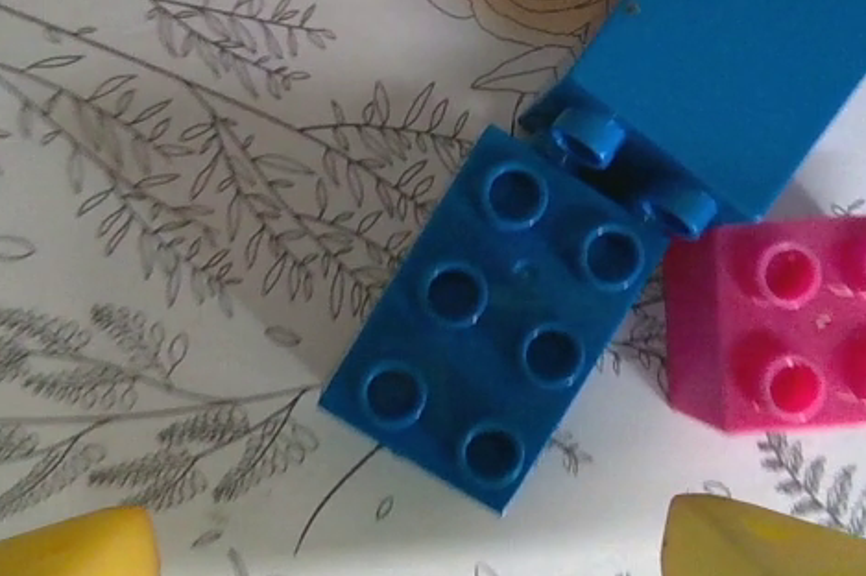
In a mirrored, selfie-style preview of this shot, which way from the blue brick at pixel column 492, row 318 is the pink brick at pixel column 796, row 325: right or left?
Left.
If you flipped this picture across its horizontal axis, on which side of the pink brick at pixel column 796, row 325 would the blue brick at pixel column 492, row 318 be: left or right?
Left.
